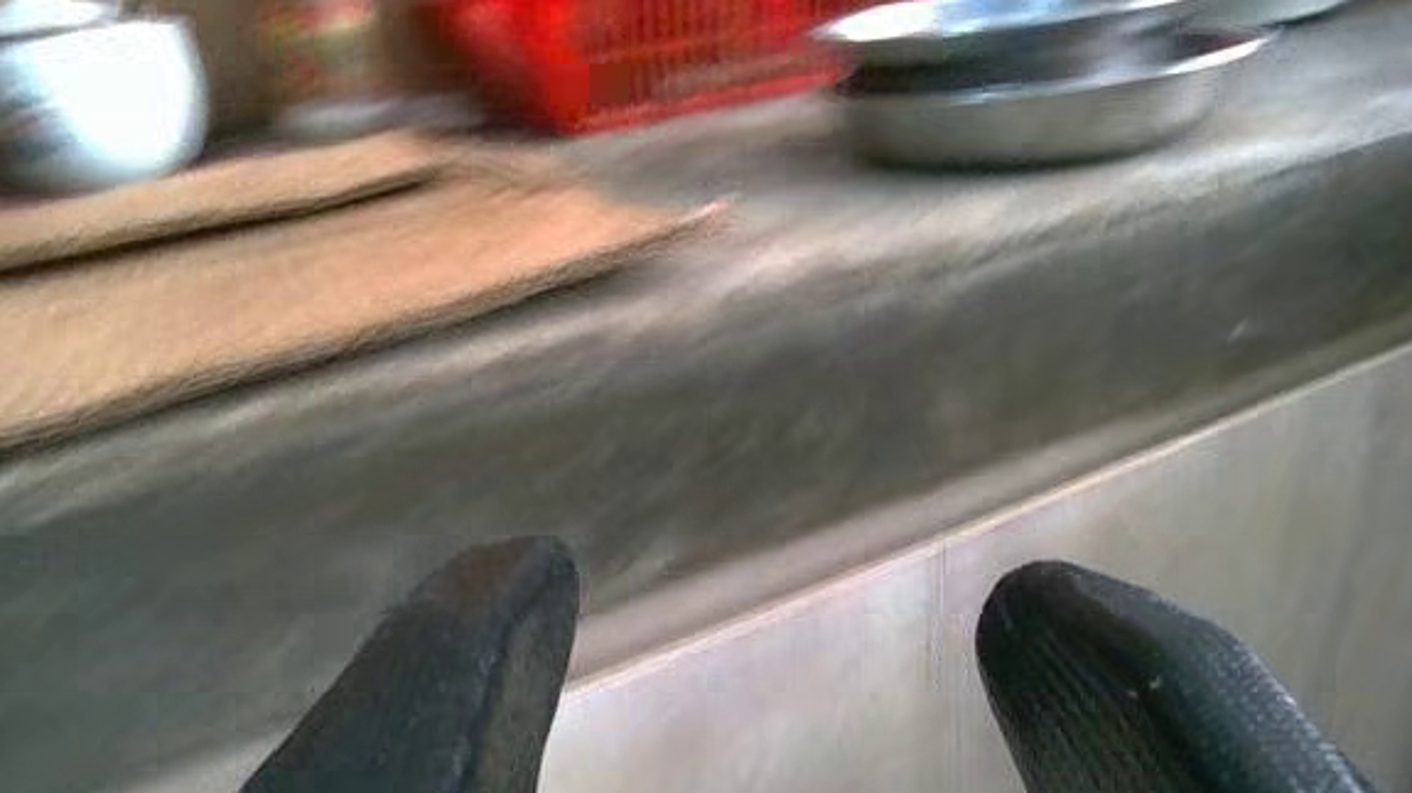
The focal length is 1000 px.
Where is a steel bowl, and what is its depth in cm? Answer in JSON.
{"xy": [1113, 114], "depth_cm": 34.1}
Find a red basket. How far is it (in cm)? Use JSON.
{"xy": [649, 40], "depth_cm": 56.1}
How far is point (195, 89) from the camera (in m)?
0.597
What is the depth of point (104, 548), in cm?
22.6
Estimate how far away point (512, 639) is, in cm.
7.7
